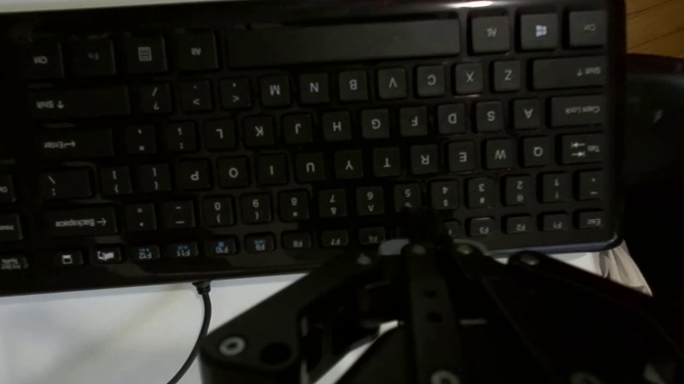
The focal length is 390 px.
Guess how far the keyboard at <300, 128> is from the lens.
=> 19.2 cm.
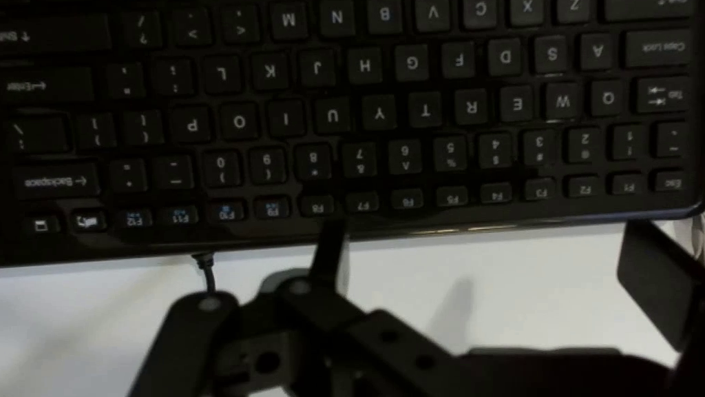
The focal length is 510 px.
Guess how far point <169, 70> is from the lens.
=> 20.5 cm.
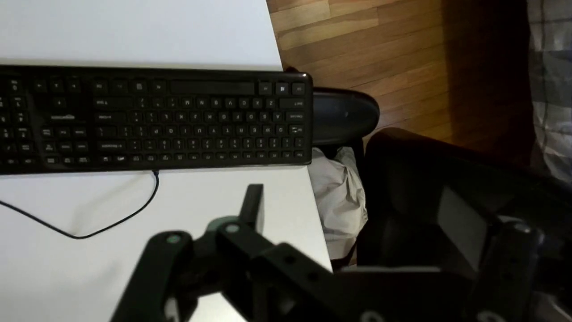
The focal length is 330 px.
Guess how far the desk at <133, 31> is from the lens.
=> 42.3 cm.
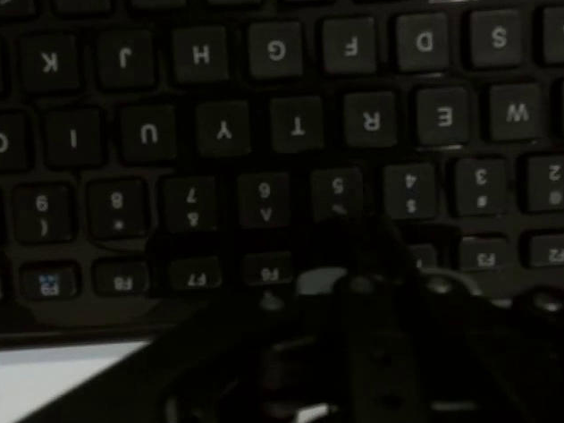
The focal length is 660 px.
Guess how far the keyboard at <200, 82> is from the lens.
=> 16.5 cm.
